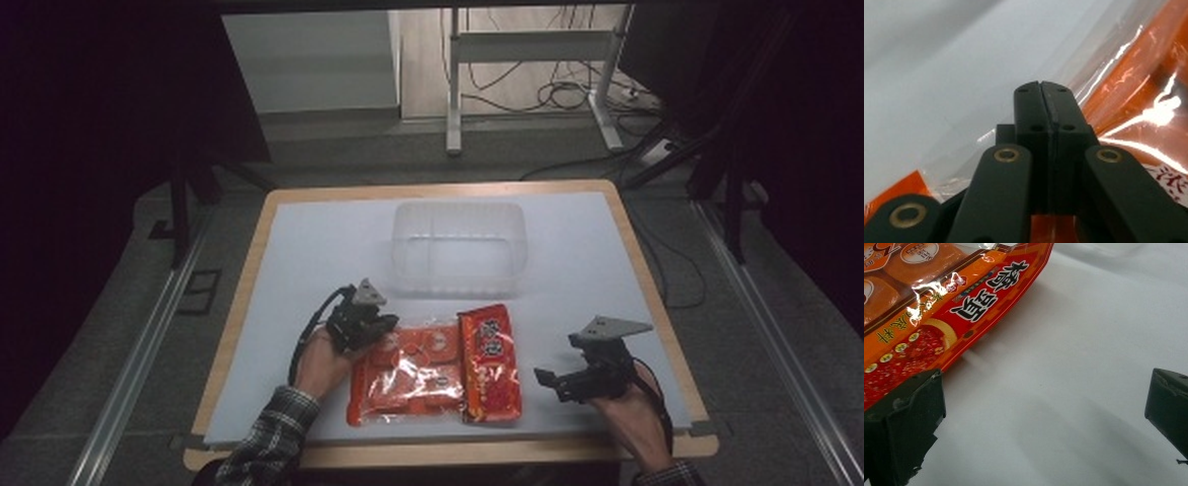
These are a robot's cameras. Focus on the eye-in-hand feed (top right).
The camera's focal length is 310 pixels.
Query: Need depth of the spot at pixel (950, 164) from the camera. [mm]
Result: Somewhere near 114 mm.
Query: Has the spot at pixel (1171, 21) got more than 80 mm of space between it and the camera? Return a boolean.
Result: true
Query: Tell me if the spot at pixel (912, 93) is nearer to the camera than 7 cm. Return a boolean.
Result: false
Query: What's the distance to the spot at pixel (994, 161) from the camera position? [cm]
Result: Looks like 7.3 cm.
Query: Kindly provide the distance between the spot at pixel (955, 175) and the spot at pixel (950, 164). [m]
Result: Estimated: 0.005 m.
